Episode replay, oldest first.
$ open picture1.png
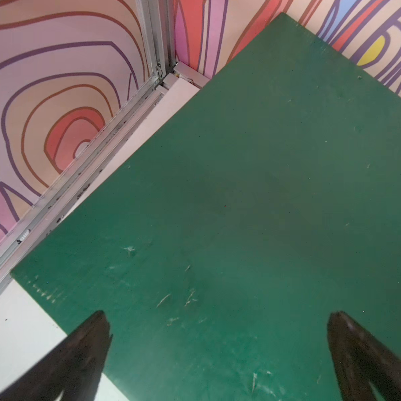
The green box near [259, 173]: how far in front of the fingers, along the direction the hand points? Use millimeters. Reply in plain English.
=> Estimated 115 millimeters.
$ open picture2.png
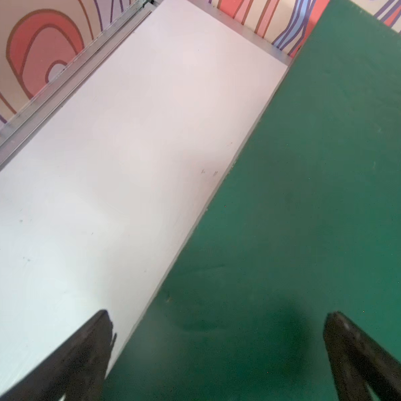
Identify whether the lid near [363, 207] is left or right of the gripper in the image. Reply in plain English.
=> Should be right.
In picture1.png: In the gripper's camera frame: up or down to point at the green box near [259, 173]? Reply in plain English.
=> Nudge it up.
